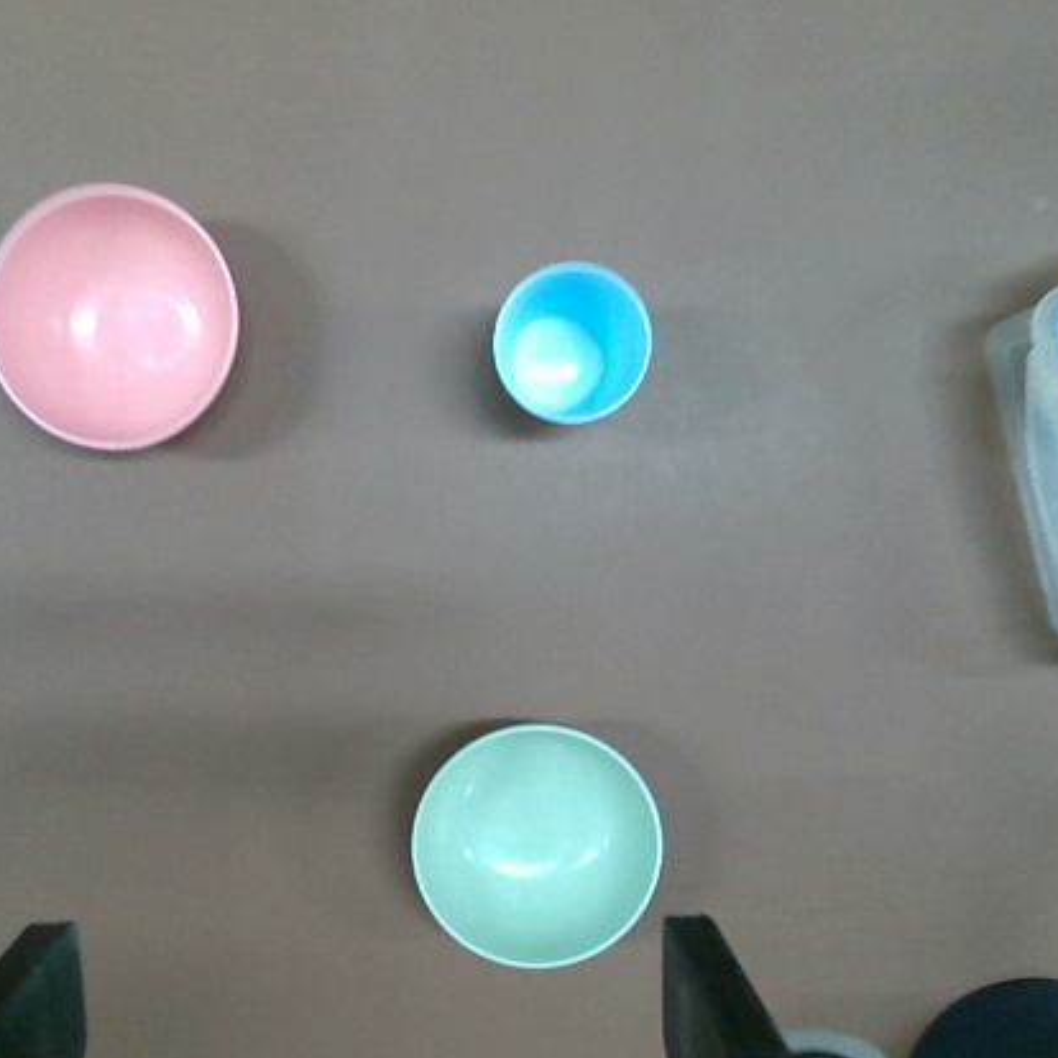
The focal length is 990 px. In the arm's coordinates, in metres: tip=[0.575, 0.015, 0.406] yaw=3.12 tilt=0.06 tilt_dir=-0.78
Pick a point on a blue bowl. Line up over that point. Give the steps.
Blue bowl: pixel (573, 325)
Going straight down, the gripper lands at: (448, 622)
Offset right in the image ≈ 0.070 m
Offset up in the image ≈ 0.167 m
Image right, in the arm's axes = (cos(yaw), sin(yaw)) = (cos(3.12), sin(3.12)) = (-1.000, 0.022)
Image up, in the arm's axes = (-sin(yaw), cos(yaw)) = (-0.022, -1.000)
Move = offset right × image right + offset up × image up = 0.070 × (-1.000, 0.022) + 0.167 × (-0.022, -1.000) = (-0.074, -0.165) m
New position = tip + move = (0.575, 0.015) + (-0.074, -0.165) = (0.501, -0.150) m
Length of the move = √((-0.074)² + (-0.165)²) = 0.181 m
Lined up before moving (within 0.02 m)? 0.181 ≥ 0.02, so no
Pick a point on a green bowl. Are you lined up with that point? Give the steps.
Green bowl: pixel (540, 824)
Going straight down, the gripper lands at: (448, 622)
Offset right in the image ≈ 0.053 m
Offset up in the image ≈ -0.118 m
Image right, in the arm's axes = (cos(yaw), sin(yaw)) = (cos(3.12), sin(3.12)) = (-1.000, 0.022)
Image up, in the arm's axes = (-sin(yaw), cos(yaw)) = (-0.022, -1.000)
Move = offset right × image right + offset up × image up = 0.053 × (-1.000, 0.022) + (-0.118) × (-0.022, -1.000) = (-0.050, 0.119) m
New position = tip + move = (0.575, 0.015) + (-0.050, 0.119) = (0.525, 0.134) m
Length of the move = √((-0.050)² + 0.119²) = 0.129 m
Lined up (within 0.02 m)? 0.129 ≥ 0.02, so no
